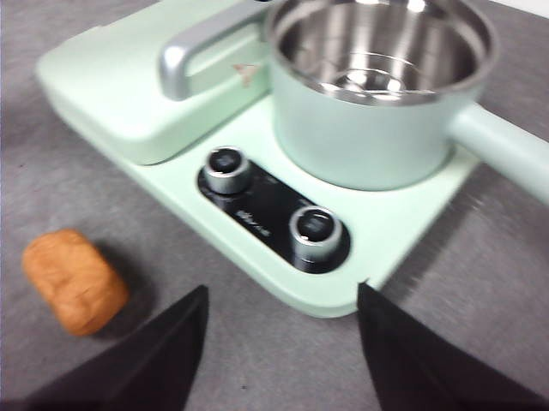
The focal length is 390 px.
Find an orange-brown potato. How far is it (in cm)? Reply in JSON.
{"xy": [75, 280], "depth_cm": 26.0}
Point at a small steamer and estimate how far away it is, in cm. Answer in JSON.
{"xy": [378, 94], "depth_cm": 22.7}
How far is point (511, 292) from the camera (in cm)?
30.0
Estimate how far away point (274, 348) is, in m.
0.277
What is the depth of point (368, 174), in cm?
27.9
